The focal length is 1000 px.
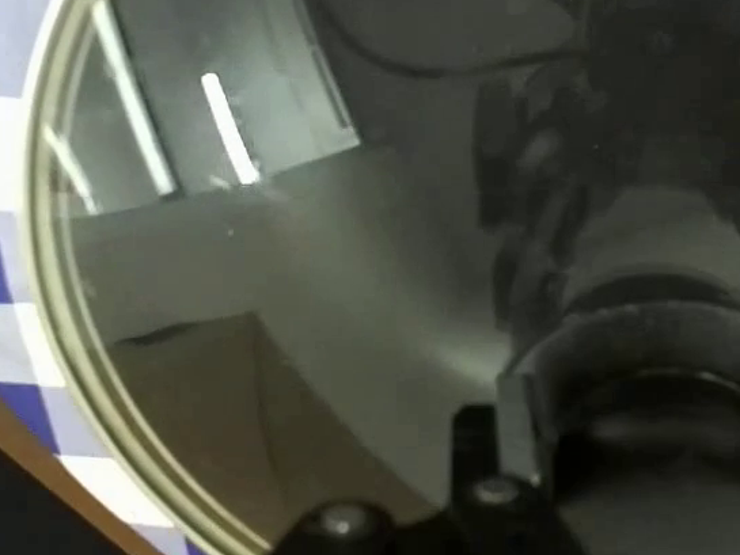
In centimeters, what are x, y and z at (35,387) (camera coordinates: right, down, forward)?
(-12.8, 4.3, 40.3)

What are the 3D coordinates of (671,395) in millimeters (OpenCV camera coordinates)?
(49, 19, 157)

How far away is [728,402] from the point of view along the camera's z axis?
0.512 ft

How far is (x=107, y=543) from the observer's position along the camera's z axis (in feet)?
2.563

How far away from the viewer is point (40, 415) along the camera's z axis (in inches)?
16.33

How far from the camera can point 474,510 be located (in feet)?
0.395

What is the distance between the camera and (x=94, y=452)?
42.4 cm

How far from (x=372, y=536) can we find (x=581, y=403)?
0.186 ft

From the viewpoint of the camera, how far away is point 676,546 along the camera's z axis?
6.06 inches

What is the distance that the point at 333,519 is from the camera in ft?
0.386

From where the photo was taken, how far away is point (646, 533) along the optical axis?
0.507 ft

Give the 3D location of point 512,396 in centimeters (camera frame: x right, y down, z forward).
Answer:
(2.2, 1.8, 15.1)

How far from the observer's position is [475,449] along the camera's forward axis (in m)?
0.143
